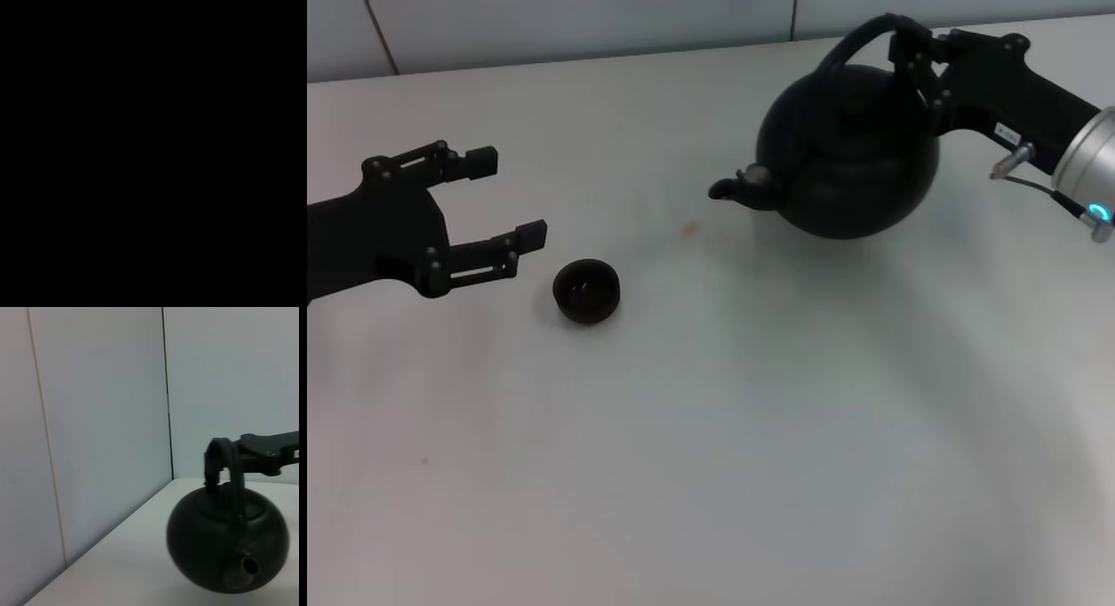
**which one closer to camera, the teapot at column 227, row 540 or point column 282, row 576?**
teapot at column 227, row 540

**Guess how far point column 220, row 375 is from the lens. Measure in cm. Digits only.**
78.7

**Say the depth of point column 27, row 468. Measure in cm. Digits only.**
47.8

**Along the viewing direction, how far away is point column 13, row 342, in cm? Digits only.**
44.6

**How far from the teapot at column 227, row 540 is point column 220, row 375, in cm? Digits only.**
49.5

